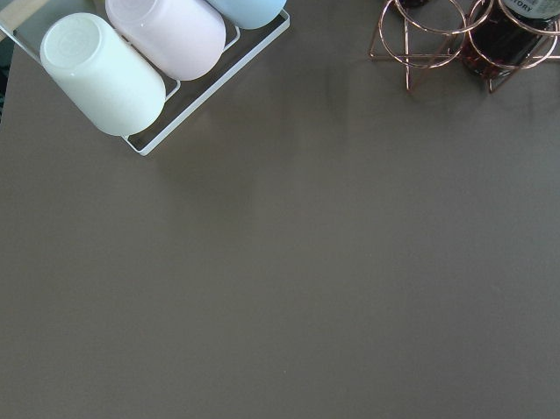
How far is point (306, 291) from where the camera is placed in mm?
425

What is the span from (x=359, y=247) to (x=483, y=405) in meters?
0.196

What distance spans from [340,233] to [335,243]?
0.011 meters

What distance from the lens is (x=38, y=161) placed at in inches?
18.04

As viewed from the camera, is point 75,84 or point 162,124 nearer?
point 75,84

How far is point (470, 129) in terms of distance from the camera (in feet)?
1.456

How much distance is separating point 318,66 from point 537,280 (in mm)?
326

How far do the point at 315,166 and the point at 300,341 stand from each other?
18.5 cm

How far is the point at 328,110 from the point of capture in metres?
0.454

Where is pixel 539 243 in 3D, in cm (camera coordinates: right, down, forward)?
(26.9, 3.5, 42.2)

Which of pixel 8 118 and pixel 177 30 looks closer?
pixel 177 30

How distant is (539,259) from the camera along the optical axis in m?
0.420

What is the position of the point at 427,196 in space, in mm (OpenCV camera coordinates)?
(156, -14, 435)

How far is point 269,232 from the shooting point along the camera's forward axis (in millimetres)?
436

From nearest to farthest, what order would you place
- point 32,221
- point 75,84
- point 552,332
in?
point 75,84 → point 552,332 → point 32,221

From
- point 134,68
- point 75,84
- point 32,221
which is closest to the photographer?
point 75,84

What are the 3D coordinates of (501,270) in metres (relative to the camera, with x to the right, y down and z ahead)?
(0.228, 0.063, 0.420)

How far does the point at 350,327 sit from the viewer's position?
1.370ft

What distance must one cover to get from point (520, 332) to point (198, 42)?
415 mm

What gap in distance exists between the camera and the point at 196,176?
1.472 feet

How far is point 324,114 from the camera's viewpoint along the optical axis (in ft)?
1.487

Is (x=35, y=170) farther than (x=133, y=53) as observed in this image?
Yes

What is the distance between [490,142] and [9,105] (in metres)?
0.542
